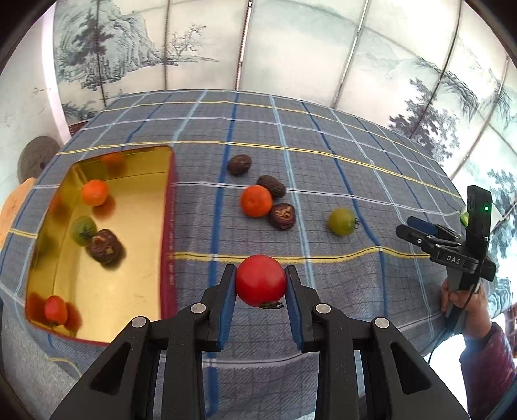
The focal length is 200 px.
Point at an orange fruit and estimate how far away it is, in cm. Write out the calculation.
Location: (255, 199)
Endpoints: (251, 186), (261, 216)
Span in pixels = sqrt((261 - 251)^2 + (216 - 186)^2) = 32 px
Real span ≈ 3.8 cm
Depth = focal length * real span / span in pixels = 200 * 3.8 / 32 = 23.8 cm
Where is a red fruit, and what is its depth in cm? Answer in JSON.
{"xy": [261, 282], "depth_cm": 10.4}
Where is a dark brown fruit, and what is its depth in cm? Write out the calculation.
Location: (277, 188)
Endpoints: (260, 176), (284, 195)
Span in pixels = sqrt((284 - 260)^2 + (195 - 176)^2) = 31 px
Real span ≈ 3.9 cm
Depth = focal length * real span / span in pixels = 200 * 3.9 / 31 = 25.2 cm
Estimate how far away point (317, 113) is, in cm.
51.5
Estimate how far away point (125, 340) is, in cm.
5.2
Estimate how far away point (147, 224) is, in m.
0.214
